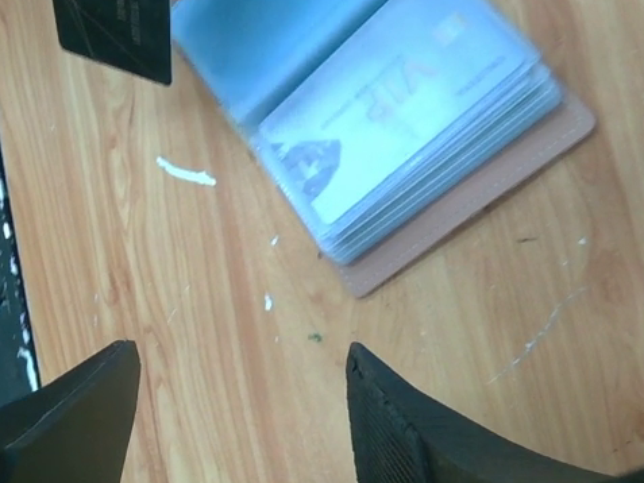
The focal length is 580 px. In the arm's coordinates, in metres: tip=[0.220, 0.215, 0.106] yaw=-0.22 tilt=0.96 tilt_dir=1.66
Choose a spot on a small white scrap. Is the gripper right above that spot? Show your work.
Small white scrap: at (199, 177)
Spot straight below the gripper: (337, 332)
Error right in the picture ≈ -0.064 m
Error up in the picture ≈ 0.068 m
Picture right, in the arm's axes = (cos(yaw), sin(yaw)) = (cos(-0.22), sin(-0.22)) = (0.976, -0.218)
Picture up, in the arm's axes = (-sin(yaw), cos(yaw)) = (0.218, 0.976)
Move = error right × picture right + error up × picture up = -0.064 × (0.976, -0.218) + 0.068 × (0.218, 0.976) = (-0.048, 0.080) m
Target = tip + move = (0.220, 0.215) + (-0.048, 0.080) = (0.172, 0.295) m
Length of the move = √((-0.048)² + 0.080²) = 0.093 m
Lined up (within 0.02 m)? 0.093 ≥ 0.02, so no
